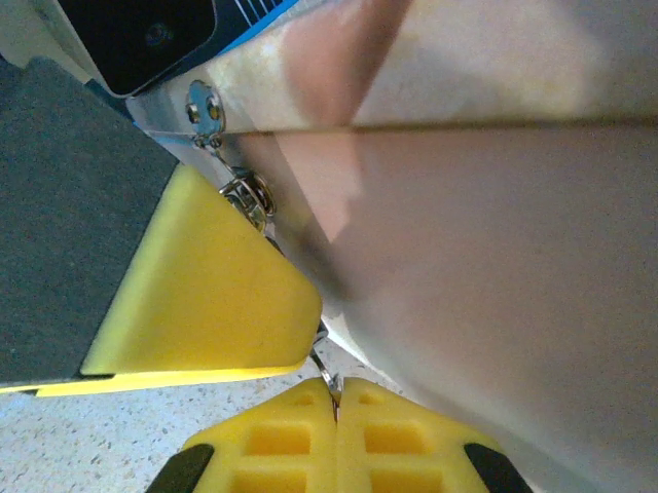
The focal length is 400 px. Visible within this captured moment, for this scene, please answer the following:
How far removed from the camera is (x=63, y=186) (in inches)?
2.43

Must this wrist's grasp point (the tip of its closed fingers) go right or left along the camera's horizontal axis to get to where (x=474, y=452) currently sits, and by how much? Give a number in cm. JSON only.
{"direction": "right", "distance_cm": 2.1}

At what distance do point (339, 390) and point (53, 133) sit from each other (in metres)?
0.070

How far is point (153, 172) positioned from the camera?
65mm

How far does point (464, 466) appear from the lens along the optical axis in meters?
0.057

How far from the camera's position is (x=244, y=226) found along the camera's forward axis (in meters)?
0.070

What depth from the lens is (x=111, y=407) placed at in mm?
242

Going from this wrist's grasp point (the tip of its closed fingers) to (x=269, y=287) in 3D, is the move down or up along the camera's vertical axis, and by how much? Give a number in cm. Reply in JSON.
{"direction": "up", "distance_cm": 2.8}

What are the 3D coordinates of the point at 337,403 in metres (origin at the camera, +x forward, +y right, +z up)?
(0.078, 0.001, -0.030)

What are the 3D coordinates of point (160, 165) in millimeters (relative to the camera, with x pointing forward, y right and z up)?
(66, -28, 14)

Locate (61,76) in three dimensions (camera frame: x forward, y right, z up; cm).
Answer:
(6.8, -4.6, 3.0)

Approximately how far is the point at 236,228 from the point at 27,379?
36 mm

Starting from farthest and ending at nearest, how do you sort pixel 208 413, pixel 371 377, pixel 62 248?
pixel 208 413
pixel 371 377
pixel 62 248

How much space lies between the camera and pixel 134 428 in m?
0.224

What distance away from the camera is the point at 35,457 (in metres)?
0.242

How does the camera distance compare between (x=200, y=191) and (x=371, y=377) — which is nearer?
(x=200, y=191)

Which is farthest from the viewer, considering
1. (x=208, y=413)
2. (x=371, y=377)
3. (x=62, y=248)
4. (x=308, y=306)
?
(x=208, y=413)

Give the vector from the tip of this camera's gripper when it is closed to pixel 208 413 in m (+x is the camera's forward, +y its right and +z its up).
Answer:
(0.117, -0.066, -0.051)

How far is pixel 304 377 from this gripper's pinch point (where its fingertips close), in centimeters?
11.1

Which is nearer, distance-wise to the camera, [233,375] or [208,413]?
[233,375]

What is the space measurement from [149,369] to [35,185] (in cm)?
3.3

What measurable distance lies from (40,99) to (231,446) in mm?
64

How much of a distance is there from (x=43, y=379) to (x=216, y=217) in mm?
33

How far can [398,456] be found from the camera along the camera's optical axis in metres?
0.060

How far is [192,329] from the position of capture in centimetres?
6.2

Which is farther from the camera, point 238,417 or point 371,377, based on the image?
point 371,377
